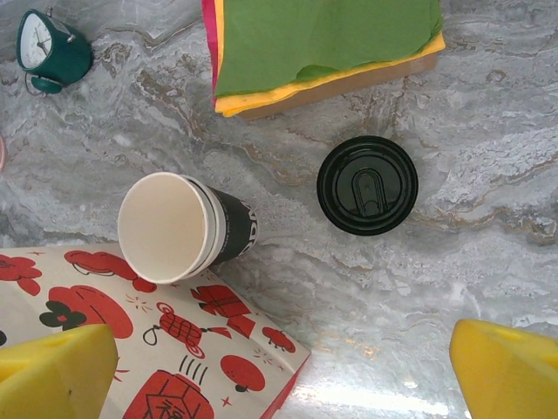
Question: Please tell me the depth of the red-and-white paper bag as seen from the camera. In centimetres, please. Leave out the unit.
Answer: 20.8

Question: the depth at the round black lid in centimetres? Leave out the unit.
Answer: 32.2

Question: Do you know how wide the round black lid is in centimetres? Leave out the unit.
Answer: 8.9

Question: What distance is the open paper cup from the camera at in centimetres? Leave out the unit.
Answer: 27.5

